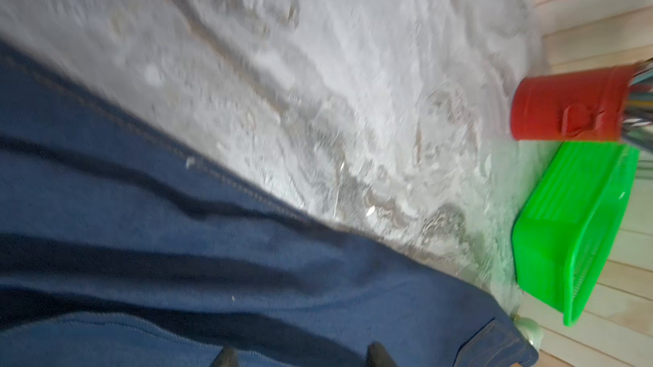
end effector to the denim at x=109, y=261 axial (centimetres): 7
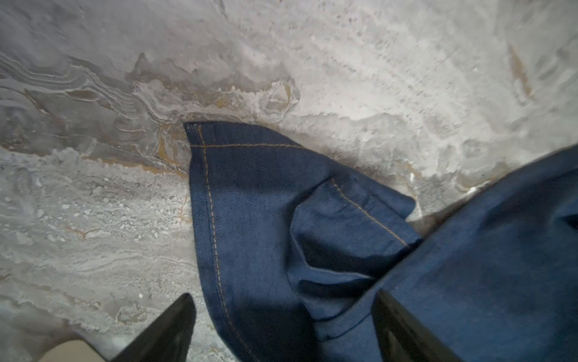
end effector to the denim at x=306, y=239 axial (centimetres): 6
